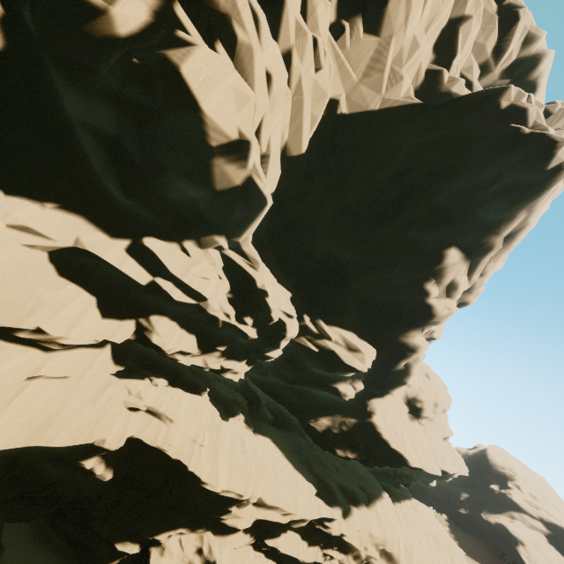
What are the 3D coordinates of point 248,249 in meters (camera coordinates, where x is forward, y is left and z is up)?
(14.54, 1.70, 1.66)

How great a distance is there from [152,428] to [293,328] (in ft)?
27.7

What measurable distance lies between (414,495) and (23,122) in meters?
93.7

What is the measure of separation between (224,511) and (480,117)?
1074 inches

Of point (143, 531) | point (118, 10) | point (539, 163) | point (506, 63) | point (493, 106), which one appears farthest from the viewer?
point (506, 63)

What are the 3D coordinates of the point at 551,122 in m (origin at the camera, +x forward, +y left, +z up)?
(19.30, -18.42, 10.94)

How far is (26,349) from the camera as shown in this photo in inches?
330

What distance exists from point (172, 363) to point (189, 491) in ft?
20.3

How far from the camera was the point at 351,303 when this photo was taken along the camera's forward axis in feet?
70.8

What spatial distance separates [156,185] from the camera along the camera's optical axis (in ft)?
29.5

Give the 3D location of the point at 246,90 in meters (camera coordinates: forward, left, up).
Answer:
(7.23, 0.92, 4.91)

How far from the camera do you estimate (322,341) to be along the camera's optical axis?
20.1 m

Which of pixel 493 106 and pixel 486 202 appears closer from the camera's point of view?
pixel 493 106

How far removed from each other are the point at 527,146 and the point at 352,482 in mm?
29213

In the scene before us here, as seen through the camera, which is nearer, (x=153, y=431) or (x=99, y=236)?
(x=99, y=236)

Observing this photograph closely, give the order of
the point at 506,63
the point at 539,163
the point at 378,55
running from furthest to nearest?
the point at 506,63 > the point at 539,163 > the point at 378,55

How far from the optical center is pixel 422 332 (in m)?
24.9

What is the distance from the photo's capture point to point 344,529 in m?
20.1

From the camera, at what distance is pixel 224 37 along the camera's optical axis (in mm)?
7359

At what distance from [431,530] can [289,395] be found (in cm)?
2045

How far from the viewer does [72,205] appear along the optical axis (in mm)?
8297

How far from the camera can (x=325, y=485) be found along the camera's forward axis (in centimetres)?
2275

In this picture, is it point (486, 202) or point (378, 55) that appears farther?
point (486, 202)
